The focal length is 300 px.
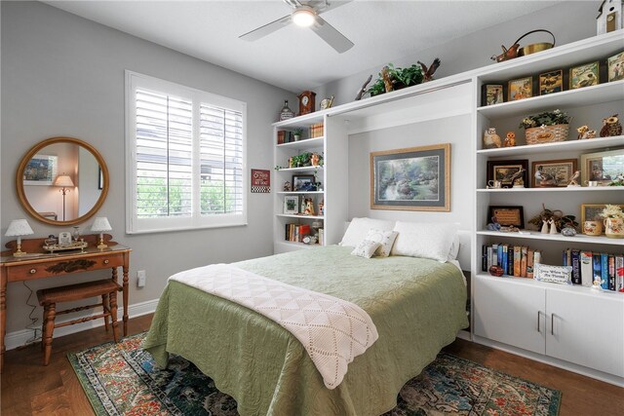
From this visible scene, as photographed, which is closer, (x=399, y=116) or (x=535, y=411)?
(x=535, y=411)

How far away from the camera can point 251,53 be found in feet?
10.8

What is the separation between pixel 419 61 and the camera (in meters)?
3.19

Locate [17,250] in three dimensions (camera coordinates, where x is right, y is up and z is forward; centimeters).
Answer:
(-228, -33, 235)

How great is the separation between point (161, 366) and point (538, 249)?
10.1 ft

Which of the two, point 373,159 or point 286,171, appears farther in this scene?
point 286,171

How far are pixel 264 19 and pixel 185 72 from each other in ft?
4.00

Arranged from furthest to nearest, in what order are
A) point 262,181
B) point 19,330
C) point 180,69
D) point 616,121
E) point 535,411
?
point 262,181, point 180,69, point 19,330, point 616,121, point 535,411

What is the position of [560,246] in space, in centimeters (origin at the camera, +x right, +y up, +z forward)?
(202, -32, 248)

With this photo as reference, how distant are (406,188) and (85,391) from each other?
3216mm

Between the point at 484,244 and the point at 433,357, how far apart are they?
3.99 feet

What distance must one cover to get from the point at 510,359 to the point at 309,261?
67.2 inches

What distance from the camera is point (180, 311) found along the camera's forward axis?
2014mm

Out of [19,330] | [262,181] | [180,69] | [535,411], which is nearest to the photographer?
[535,411]

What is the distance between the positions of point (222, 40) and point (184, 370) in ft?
9.75

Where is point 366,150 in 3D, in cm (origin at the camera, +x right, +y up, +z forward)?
(67, 72, 380)

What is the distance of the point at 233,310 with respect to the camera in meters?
1.66

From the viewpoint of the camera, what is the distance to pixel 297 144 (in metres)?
4.21

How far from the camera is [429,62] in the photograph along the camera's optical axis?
3229mm

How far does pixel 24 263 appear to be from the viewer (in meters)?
2.17

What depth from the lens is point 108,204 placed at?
291 centimetres

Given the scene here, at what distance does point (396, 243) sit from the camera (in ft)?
9.59

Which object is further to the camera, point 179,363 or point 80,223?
point 80,223
